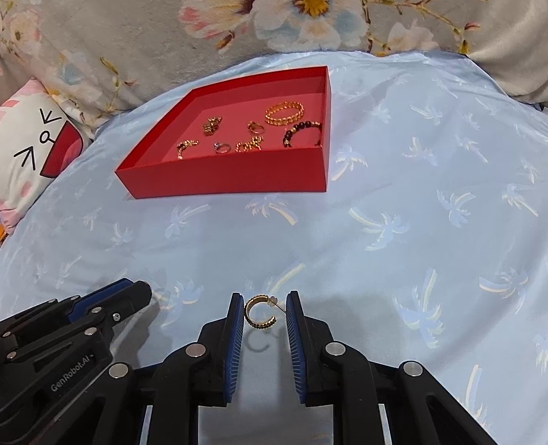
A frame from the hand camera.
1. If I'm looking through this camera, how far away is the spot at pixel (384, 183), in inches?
Roughly 8.8 in.
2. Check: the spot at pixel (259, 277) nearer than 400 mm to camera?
Yep
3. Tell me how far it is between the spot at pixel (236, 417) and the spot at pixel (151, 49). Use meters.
I get 0.651 m.
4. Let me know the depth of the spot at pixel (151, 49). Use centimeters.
Depth: 43.2 cm.
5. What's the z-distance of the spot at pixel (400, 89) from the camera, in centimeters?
The spot at pixel (400, 89) sits about 31.2 cm away.
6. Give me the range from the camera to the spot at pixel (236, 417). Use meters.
About 0.119 m.
